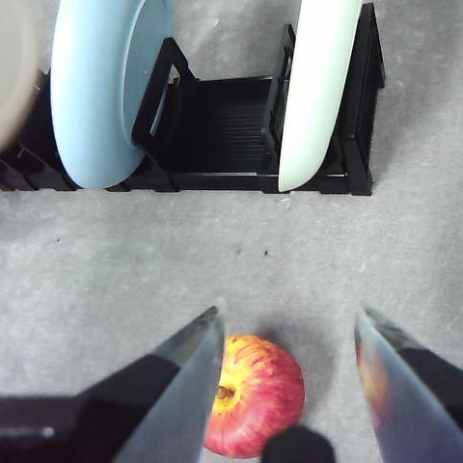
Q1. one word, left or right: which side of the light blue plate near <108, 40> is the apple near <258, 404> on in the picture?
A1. right

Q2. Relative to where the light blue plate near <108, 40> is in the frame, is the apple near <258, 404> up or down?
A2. down

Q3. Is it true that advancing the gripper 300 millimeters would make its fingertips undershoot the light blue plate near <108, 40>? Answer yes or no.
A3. No

